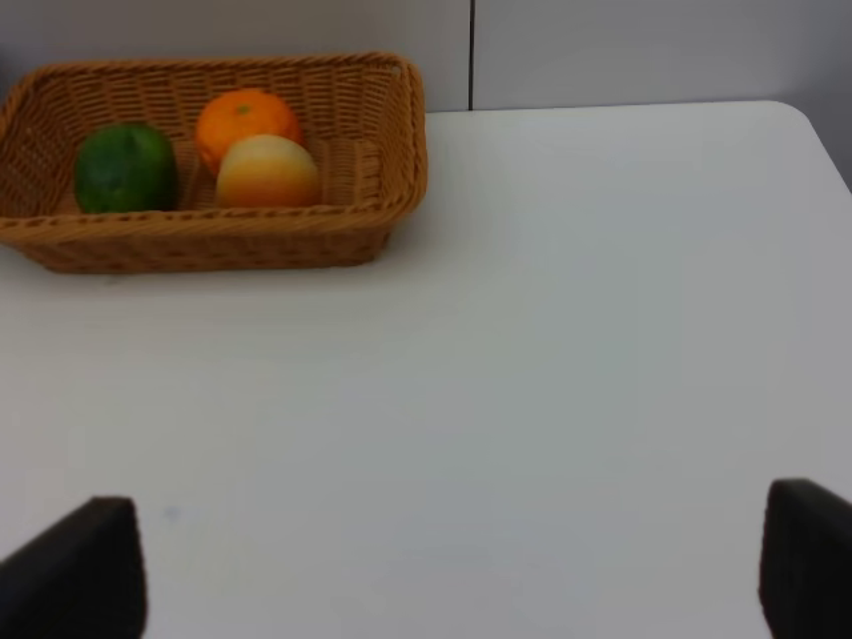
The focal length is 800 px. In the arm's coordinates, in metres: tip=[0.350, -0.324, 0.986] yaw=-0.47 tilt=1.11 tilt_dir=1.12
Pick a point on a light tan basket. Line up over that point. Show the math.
Light tan basket: pixel (200, 241)
Spot straight below the gripper: below the picture
Offset right in the picture ≈ -0.156 m
Offset up in the picture ≈ 0.318 m
Picture right, in the arm's axes = (cos(yaw), sin(yaw)) = (cos(-0.47), sin(-0.47)) = (0.892, -0.453)
Picture up, in the arm's axes = (-sin(yaw), cos(yaw)) = (0.453, 0.892)
Move = offset right × picture right + offset up × picture up = -0.156 × (0.892, -0.453) + 0.318 × (0.453, 0.892) = (0.005, 0.354) m
Target = tip + move = (0.350, -0.324) + (0.005, 0.354) = (0.355, 0.030) m
Length of the move = √(0.005² + 0.354²) = 0.354 m
Lined up before the move (within 0.02 m)? 0.354 ≥ 0.02, so no
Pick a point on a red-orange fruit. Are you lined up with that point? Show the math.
Red-orange fruit: pixel (265, 175)
Spot straight below the gripper: below the picture
Offset right in the picture ≈ -0.112 m
Offset up in the picture ≈ 0.345 m
Picture right, in the arm's axes = (cos(yaw), sin(yaw)) = (cos(-0.47), sin(-0.47)) = (0.892, -0.453)
Picture up, in the arm's axes = (-sin(yaw), cos(yaw)) = (0.453, 0.892)
Move = offset right × picture right + offset up × picture up = -0.112 × (0.892, -0.453) + 0.345 × (0.453, 0.892) = (0.056, 0.358) m
Target = tip + move = (0.350, -0.324) + (0.056, 0.358) = (0.406, 0.034) m
Length of the move = √(0.056² + 0.358²) = 0.362 m
Lined up (within 0.02 m)? 0.362 ≥ 0.02, so no
